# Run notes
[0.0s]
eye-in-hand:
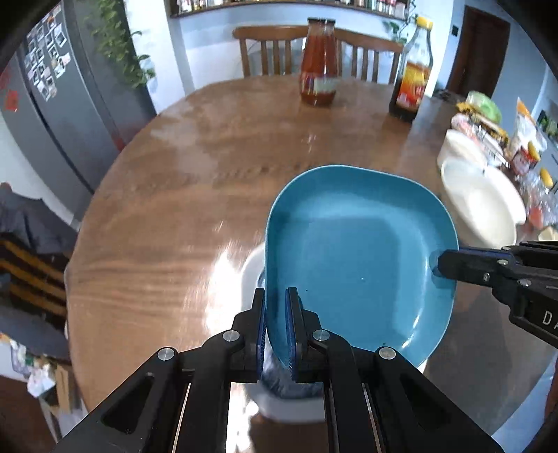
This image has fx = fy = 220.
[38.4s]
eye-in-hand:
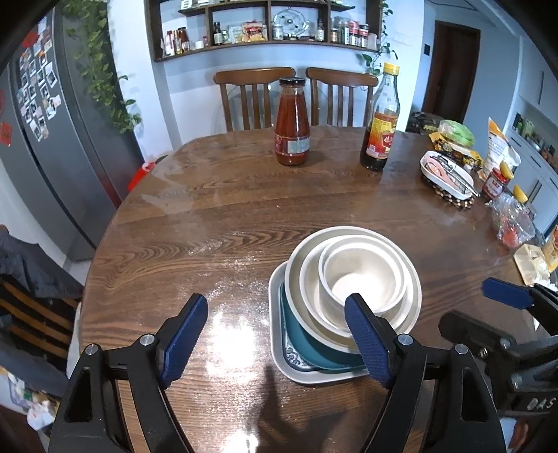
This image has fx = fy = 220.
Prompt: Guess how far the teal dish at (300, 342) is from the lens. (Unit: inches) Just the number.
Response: 7.2

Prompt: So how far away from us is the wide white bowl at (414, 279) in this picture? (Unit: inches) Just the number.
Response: 7.4

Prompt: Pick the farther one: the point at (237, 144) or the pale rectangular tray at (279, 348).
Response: point at (237, 144)

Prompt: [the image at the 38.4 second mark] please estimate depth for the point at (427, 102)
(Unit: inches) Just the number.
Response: 87.0

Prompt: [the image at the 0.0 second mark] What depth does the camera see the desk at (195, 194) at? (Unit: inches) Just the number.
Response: 9.6

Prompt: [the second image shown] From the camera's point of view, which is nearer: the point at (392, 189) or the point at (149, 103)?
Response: point at (392, 189)

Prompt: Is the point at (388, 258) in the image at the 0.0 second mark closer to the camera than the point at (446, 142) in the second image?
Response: yes

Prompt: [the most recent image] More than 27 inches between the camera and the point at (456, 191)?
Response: no

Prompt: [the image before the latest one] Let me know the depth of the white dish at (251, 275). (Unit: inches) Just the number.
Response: 6.3

